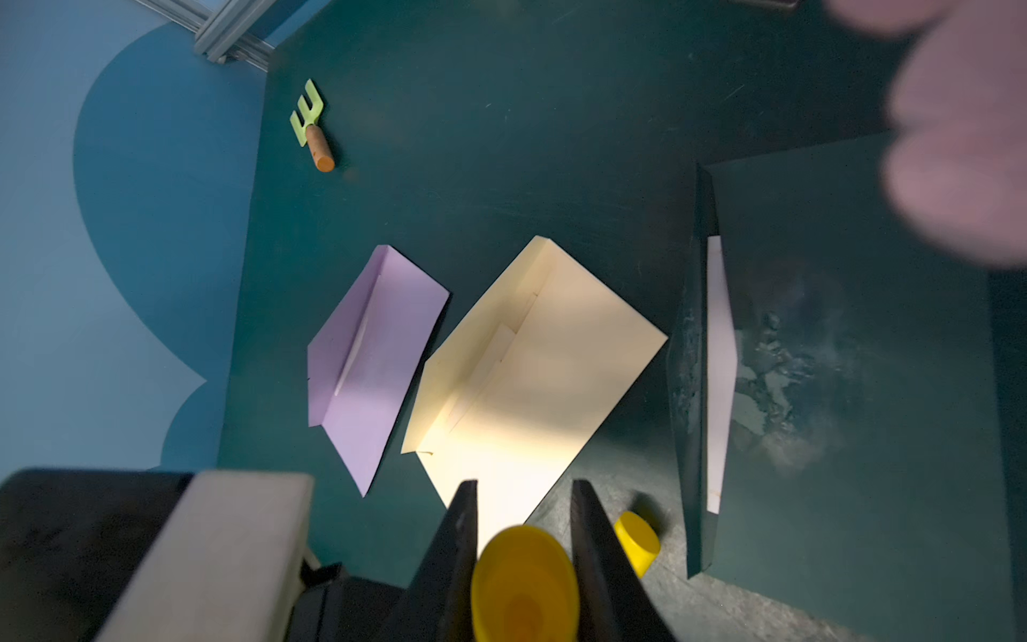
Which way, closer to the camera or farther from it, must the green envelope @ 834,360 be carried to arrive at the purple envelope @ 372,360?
farther

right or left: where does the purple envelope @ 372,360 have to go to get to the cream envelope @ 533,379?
right

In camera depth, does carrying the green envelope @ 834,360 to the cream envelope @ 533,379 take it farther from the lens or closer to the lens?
farther

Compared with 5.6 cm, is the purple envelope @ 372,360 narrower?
no

